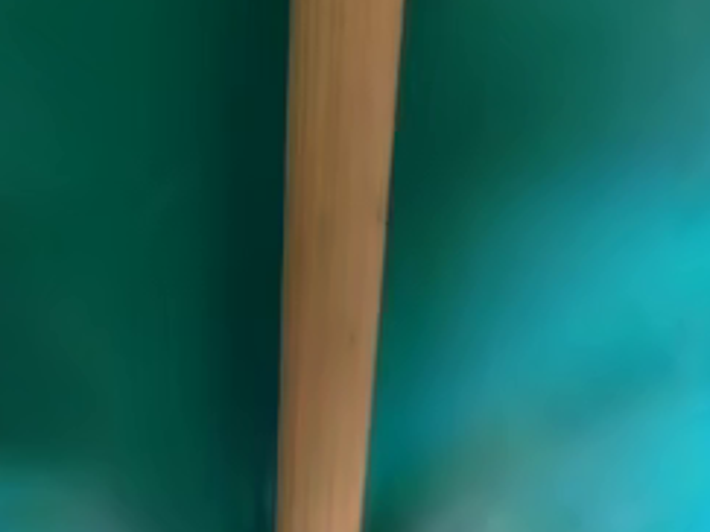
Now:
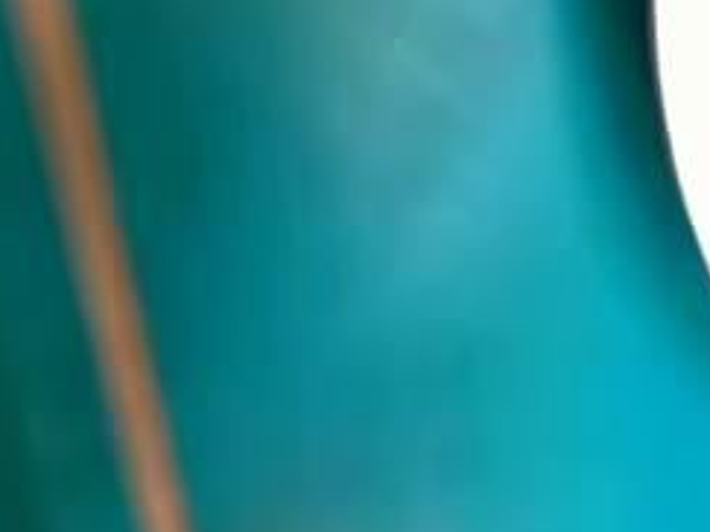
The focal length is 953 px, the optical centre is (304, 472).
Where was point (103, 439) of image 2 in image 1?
out of view
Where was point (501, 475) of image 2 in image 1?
out of view
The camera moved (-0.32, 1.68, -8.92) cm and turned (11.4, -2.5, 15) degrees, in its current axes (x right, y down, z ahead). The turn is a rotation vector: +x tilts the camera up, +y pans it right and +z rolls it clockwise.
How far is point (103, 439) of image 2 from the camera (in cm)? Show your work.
Match in image 1: out of view, so can't triangulate
Estimated depth ≈ 16.1 cm
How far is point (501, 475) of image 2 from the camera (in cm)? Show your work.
Match in image 1: out of view, so can't triangulate
Estimated depth ≈ 17.0 cm
